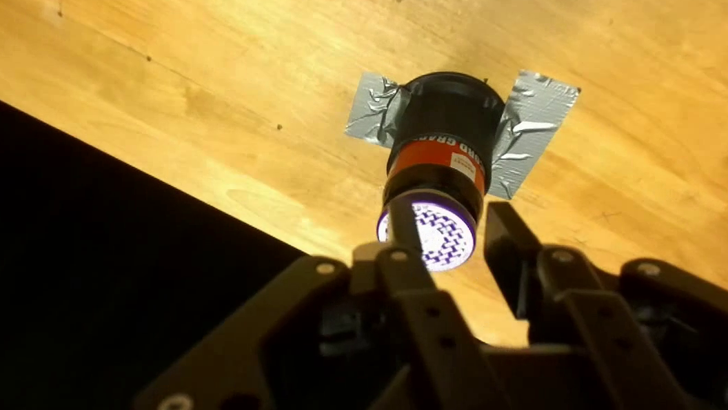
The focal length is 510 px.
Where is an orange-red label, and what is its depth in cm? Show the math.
Position in the image: (438, 150)
Endpoints: (399, 153), (483, 168)
Apparent size = √((483 − 399)² + (168 − 153)²) = 85 px
True size ≈ 6.0 cm
Distance = focal length × true size / apparent size = 510 × 6.0 / 85 = 36.0 cm
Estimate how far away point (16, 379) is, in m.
0.598
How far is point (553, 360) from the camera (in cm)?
9.4
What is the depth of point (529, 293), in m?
0.135
